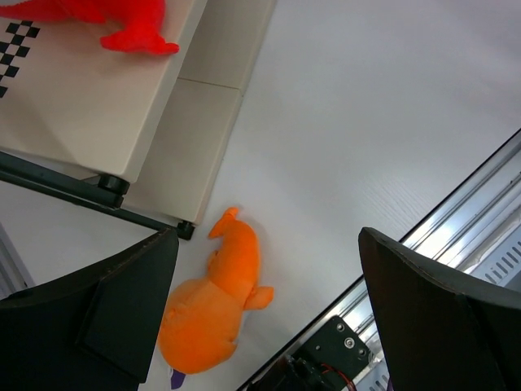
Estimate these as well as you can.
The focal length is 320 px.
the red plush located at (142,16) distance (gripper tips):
24.3 cm
